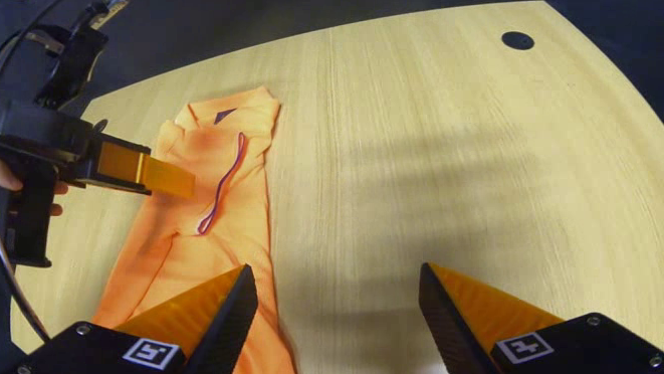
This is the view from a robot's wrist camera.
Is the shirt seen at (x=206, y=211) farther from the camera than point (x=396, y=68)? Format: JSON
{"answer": false}
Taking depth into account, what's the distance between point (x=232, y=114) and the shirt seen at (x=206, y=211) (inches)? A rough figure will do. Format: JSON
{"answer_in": 7}
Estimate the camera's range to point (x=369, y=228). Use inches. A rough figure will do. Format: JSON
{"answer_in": 12}
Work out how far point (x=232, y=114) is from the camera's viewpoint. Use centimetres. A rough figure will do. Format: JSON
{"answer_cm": 43}
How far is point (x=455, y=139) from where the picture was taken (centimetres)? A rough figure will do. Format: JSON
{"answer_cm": 33}
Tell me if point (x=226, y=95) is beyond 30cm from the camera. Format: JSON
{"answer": true}
